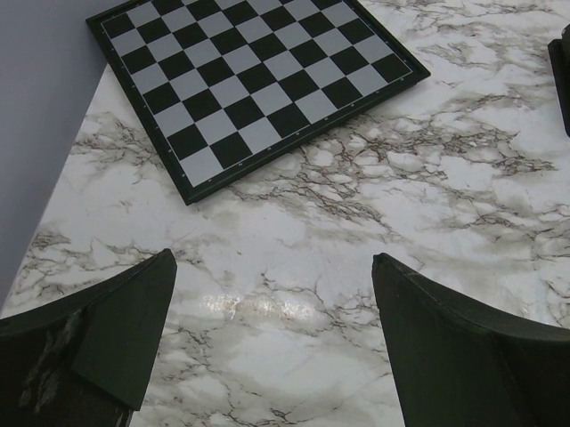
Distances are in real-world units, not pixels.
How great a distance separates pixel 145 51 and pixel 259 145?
0.205 meters

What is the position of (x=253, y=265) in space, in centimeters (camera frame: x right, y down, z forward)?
(-3.4, 4.8, 34.8)

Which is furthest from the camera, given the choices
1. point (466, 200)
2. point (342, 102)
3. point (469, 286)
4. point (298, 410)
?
point (342, 102)

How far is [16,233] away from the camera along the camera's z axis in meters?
0.373

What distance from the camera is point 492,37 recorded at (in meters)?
0.453

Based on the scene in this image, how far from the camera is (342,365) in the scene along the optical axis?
0.312 metres

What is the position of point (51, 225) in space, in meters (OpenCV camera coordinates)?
(-0.253, 0.008, 0.369)

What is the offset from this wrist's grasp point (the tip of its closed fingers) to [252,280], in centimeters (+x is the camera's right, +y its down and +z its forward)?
(-2.8, 4.3, 19.3)

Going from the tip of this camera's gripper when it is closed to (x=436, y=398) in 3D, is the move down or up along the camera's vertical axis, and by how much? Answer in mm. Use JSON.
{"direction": "down", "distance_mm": 27}

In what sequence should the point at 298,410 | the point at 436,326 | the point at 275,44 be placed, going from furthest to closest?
the point at 275,44
the point at 298,410
the point at 436,326

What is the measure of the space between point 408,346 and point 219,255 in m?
0.267

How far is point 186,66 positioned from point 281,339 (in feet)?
1.093

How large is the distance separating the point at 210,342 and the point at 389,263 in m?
0.243

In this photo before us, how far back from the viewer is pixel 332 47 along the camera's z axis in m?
0.425

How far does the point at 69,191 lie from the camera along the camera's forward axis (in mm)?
384

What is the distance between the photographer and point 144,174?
0.389m

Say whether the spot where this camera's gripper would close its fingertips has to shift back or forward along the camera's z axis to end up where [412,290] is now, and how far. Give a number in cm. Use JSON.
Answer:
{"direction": "back", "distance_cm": 4.6}

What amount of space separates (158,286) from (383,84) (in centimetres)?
36.3

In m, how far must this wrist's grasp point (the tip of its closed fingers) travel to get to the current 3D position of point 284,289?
0.196

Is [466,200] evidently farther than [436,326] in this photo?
Yes

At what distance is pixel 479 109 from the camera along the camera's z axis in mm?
411

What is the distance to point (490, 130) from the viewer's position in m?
0.400

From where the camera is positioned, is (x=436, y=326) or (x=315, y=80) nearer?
(x=436, y=326)

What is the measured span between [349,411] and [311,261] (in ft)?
0.446

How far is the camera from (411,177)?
37.9cm

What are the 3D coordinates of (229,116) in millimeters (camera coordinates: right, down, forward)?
(-65, -113, 389)
